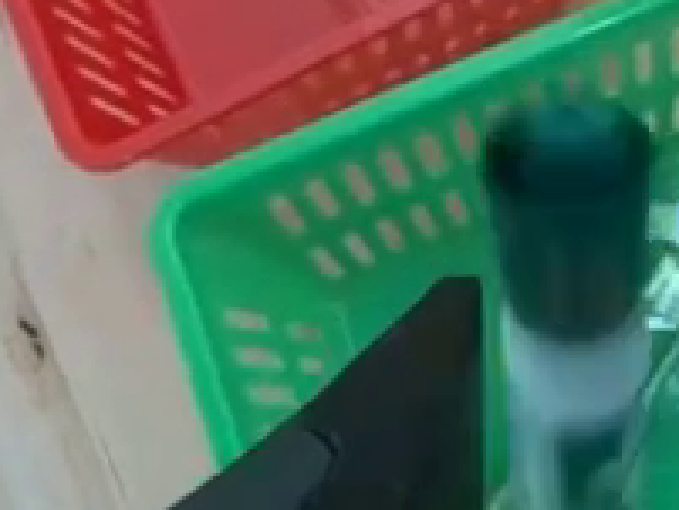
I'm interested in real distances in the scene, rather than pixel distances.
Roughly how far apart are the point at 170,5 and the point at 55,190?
5.0 centimetres

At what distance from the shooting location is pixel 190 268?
0.610 ft

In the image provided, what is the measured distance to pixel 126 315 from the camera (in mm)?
248

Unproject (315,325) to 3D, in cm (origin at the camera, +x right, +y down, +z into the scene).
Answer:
(-0.4, 1.3, 21.9)

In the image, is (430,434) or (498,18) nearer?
(430,434)

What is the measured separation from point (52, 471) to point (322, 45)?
0.11 m

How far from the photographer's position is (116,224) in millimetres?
253

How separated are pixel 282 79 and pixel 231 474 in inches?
4.89

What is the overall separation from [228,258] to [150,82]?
2.28 inches

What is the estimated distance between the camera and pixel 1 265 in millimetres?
257

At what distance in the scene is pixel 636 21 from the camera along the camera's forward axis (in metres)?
0.18

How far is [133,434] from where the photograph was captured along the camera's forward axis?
241 millimetres

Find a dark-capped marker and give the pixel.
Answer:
(569, 288)

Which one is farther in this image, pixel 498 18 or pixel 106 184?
pixel 106 184

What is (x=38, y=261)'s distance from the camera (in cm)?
25.5

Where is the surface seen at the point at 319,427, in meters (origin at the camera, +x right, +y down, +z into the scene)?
(-0.001, 0.011, 0.076)

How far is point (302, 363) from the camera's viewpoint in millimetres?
206
